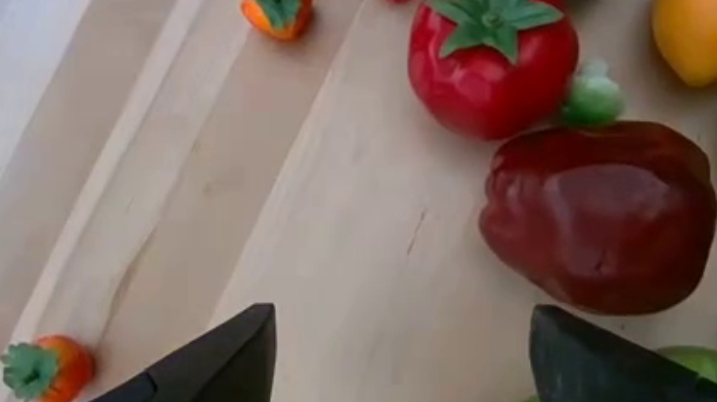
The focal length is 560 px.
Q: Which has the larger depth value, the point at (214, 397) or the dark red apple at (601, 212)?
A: dark red apple at (601, 212)
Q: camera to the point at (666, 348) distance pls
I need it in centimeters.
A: 23.7
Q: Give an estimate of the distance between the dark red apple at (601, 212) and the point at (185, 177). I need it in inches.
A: 7.8
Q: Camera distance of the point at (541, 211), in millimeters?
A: 202
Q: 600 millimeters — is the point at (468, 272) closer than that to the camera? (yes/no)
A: yes
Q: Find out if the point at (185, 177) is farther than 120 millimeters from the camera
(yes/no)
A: yes
